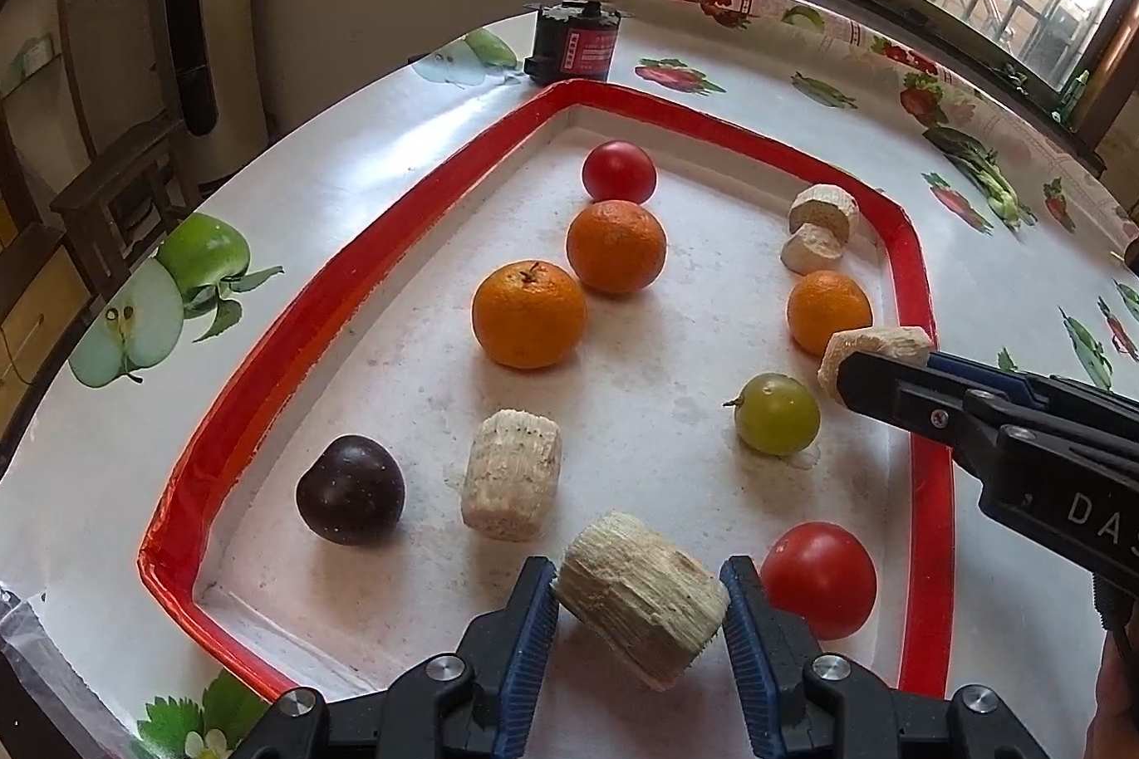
In this photo, which edge of the dark plum at pixel x=351, y=495 faces toward the pale beige fruit chunk at pixel x=641, y=592: right or left?
Right.
Which direction, left or right, is a sideways-moving arm going if it passes over the pale beige fruit chunk at pixel x=641, y=592 before the dark plum at pixel x=351, y=495?
Left.
